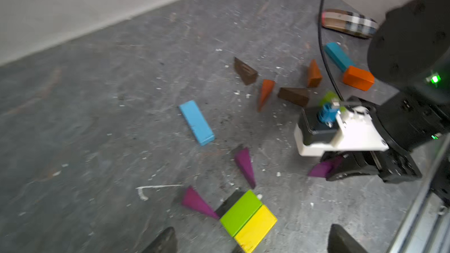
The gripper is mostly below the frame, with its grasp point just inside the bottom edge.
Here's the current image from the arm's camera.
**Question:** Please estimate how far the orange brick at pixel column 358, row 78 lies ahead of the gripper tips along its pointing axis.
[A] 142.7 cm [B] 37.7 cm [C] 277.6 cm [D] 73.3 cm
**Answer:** B

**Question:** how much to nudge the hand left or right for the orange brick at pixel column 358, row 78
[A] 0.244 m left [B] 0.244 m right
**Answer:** B

